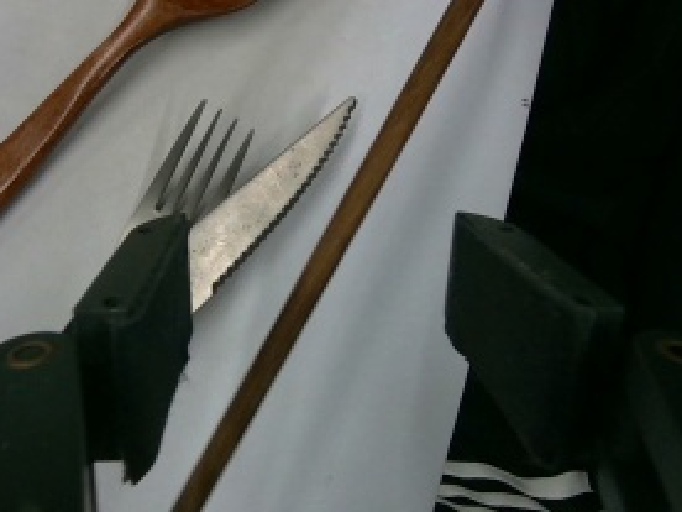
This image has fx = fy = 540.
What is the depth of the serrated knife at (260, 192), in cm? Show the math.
Physical span ≈ 1.4 cm
Endpoints: (248, 181), (283, 213)
Span in the image = √((283 - 248)² + (213 - 181)²) = 47 px
Distance from the camera = focal length × physical span / span in the image = 540 × 1.4 / 47 = 16.1 cm
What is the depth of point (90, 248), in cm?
16.8
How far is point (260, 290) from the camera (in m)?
0.170
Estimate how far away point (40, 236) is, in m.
0.168
